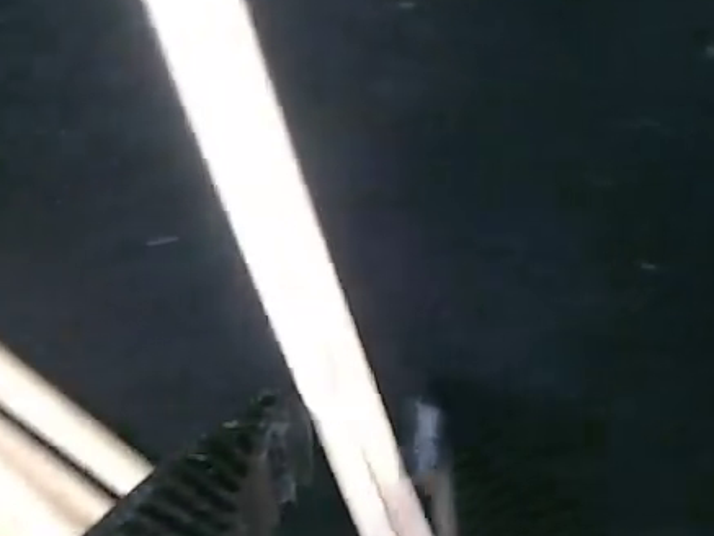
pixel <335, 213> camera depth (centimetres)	10.9
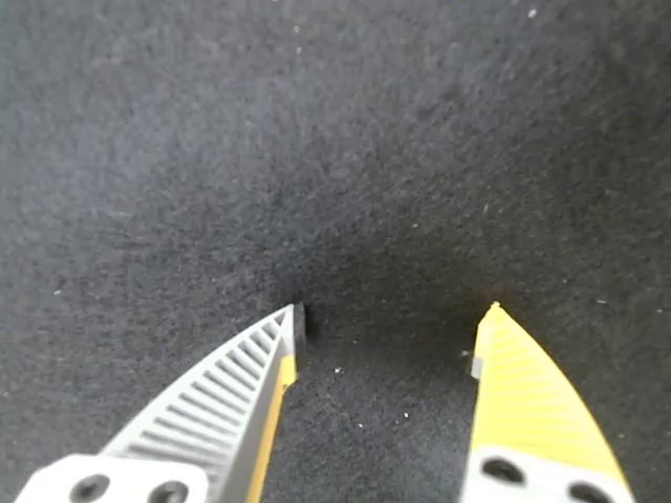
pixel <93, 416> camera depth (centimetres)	10.8
